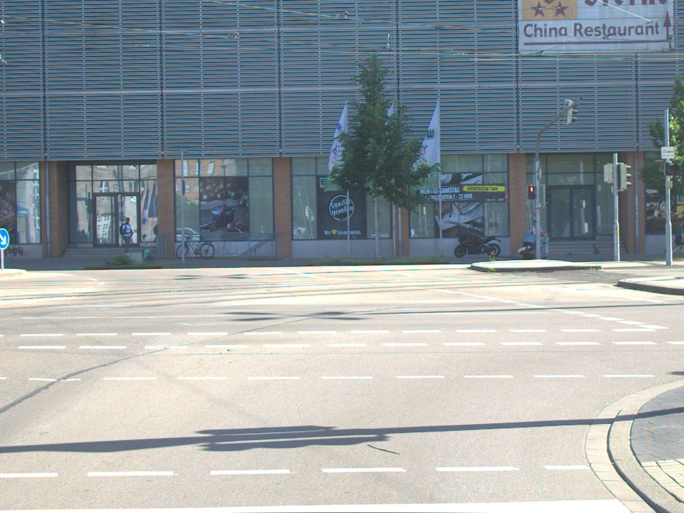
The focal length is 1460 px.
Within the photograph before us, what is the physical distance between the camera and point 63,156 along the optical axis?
66913 millimetres

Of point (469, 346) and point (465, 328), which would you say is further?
point (465, 328)

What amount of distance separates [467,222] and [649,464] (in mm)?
57526

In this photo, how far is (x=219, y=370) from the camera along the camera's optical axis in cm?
1474

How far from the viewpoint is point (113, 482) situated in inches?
338

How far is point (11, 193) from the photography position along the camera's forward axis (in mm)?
67479

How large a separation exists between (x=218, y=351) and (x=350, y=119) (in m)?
50.2

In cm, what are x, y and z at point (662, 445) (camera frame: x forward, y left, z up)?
(1000, -219, -128)

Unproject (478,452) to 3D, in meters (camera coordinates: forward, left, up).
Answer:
(9.85, -0.92, -1.31)

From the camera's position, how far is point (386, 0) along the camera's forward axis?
66101 millimetres

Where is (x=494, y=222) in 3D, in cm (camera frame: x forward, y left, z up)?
(6666, -697, 156)

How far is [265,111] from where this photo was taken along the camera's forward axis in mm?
66317

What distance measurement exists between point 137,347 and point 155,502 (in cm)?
875

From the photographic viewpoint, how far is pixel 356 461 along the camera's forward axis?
9496mm

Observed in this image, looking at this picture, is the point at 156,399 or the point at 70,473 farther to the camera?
the point at 156,399

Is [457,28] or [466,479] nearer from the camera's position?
[466,479]

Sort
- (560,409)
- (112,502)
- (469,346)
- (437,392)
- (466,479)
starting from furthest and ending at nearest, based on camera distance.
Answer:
(469,346)
(437,392)
(560,409)
(466,479)
(112,502)

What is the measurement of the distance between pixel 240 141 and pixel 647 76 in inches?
729

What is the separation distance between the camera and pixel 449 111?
64218mm

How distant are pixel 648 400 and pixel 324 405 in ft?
9.41

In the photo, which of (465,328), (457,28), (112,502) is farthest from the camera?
(457,28)

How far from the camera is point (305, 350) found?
657 inches

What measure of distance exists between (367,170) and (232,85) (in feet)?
38.8
